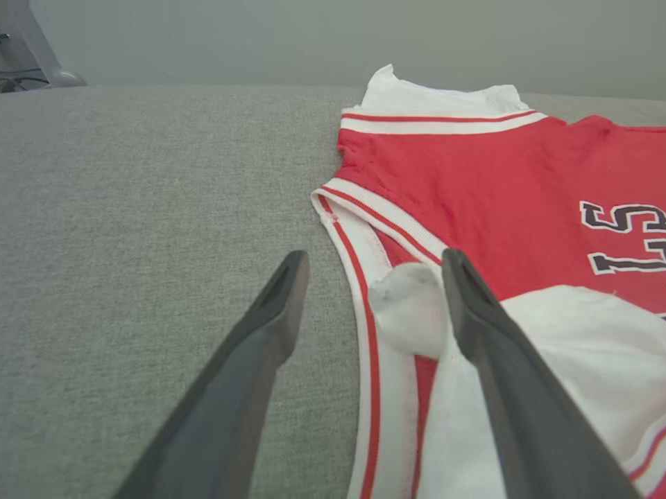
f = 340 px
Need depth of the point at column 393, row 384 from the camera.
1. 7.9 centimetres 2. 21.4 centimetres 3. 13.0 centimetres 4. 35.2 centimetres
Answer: 3. 13.0 centimetres
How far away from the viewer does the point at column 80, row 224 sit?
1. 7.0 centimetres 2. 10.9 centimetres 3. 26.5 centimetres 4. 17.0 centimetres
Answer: 4. 17.0 centimetres
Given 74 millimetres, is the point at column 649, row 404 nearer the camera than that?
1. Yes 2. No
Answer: 2. No
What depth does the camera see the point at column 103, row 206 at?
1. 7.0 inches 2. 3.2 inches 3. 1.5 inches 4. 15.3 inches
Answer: 1. 7.0 inches
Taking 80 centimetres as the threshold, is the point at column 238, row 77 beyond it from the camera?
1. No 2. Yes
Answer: 1. No
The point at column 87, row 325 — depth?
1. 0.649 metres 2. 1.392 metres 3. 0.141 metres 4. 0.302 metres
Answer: 3. 0.141 metres
